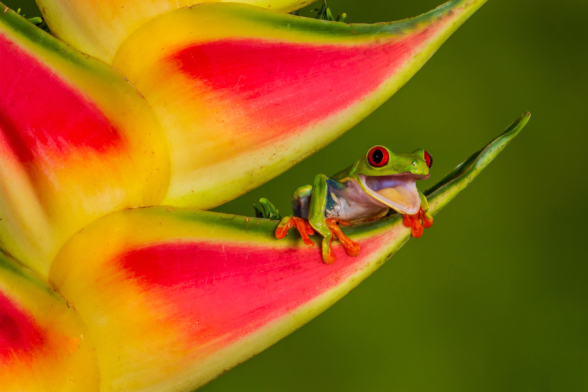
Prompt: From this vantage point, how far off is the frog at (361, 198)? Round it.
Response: 22 centimeters

